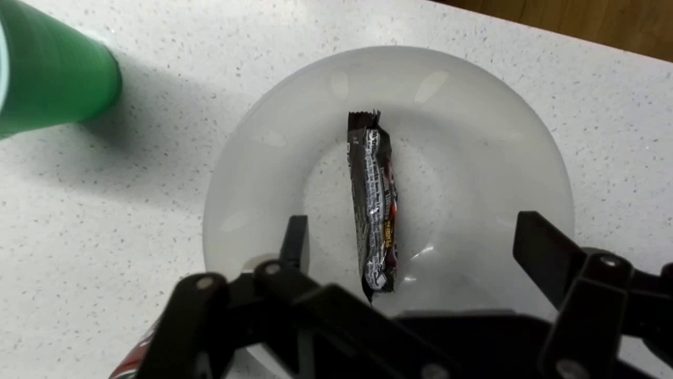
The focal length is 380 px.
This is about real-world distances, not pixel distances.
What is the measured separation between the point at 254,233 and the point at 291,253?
0.369 feet

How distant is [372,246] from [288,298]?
15.0 cm

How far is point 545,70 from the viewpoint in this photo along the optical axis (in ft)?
0.905

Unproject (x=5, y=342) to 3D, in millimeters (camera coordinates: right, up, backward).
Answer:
(-265, -125, -305)

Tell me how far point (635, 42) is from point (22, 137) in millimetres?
1155

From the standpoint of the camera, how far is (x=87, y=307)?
0.988 ft

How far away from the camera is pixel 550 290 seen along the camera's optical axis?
0.134 metres

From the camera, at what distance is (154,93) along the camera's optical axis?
27.3 cm

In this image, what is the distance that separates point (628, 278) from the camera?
10.3 centimetres

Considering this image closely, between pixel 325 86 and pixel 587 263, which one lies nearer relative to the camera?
pixel 587 263

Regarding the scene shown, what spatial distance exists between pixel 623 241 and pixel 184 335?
335mm

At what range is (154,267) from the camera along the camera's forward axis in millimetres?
296

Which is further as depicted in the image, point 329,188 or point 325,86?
point 329,188

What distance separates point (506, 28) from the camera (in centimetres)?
27.0

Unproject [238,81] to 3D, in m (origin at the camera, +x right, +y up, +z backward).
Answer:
(-0.072, 0.073, -0.273)

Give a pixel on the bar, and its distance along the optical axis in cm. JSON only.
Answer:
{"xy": [374, 206], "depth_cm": 24.3}

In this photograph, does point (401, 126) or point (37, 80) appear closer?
point (37, 80)

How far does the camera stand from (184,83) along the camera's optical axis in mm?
272
